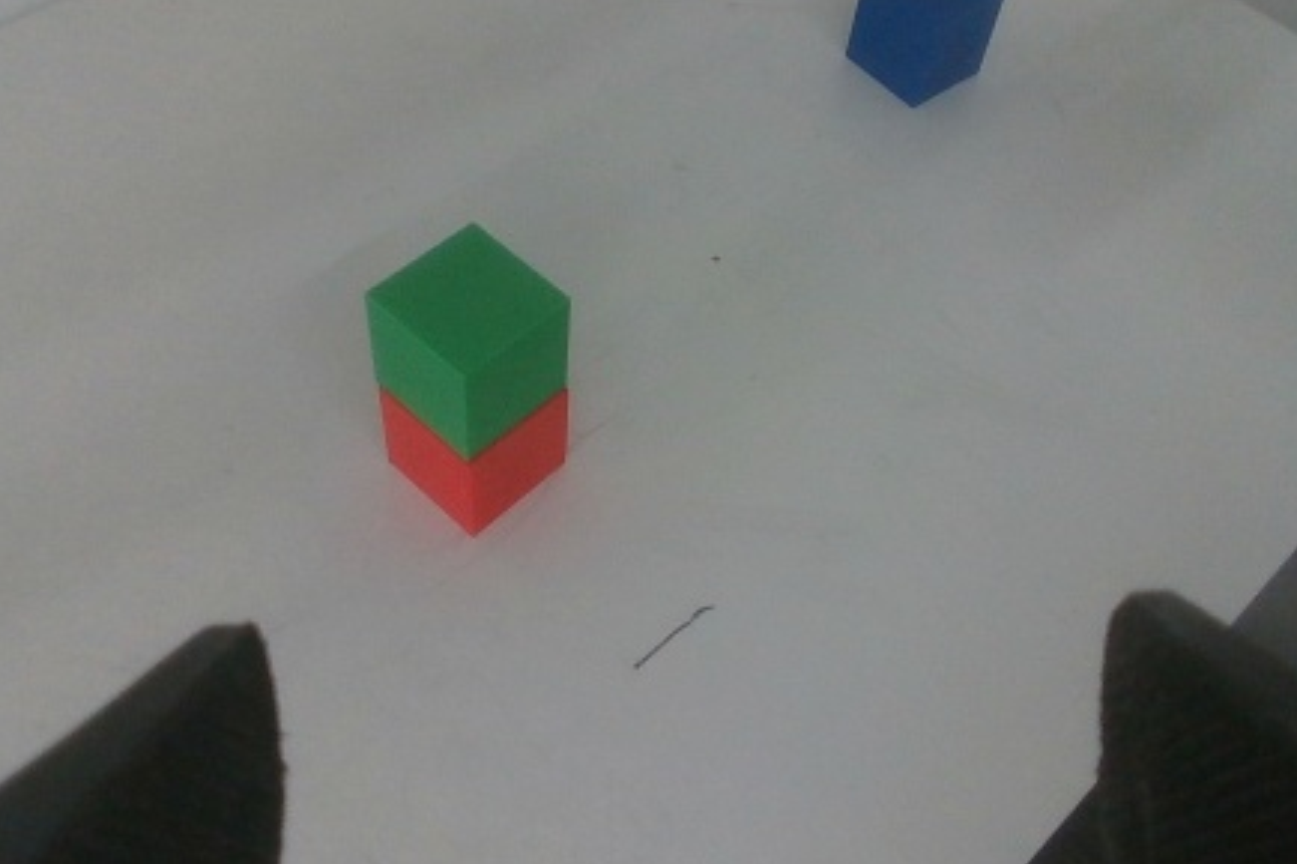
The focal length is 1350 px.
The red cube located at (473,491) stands 2 inches high.
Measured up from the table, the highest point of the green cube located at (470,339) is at 4 inches.
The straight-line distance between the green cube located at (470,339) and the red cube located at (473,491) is 3 inches.
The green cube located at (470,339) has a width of 3 inches.
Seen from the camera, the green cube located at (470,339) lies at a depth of 18 inches.
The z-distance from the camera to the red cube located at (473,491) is 20 inches.
